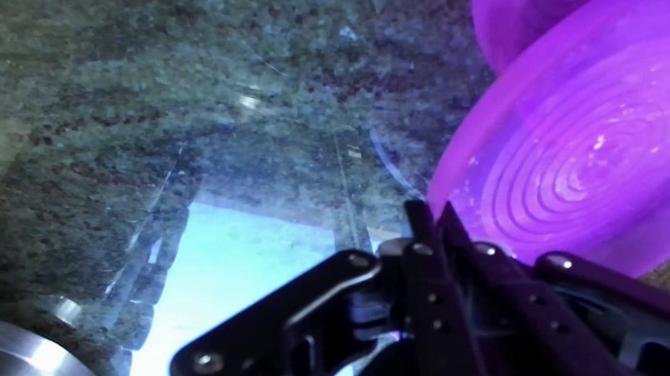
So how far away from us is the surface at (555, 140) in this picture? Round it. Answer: 0.15 meters
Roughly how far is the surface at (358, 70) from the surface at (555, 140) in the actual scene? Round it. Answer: 0.09 meters
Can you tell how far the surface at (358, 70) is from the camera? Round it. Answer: 0.21 meters
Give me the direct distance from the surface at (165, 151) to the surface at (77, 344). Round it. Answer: 0.15 meters
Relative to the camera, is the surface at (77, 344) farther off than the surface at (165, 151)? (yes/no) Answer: yes
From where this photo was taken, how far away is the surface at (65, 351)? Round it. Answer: 0.27 meters
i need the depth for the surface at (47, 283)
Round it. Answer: 0.26 meters
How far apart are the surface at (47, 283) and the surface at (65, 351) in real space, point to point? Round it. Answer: 0.05 meters
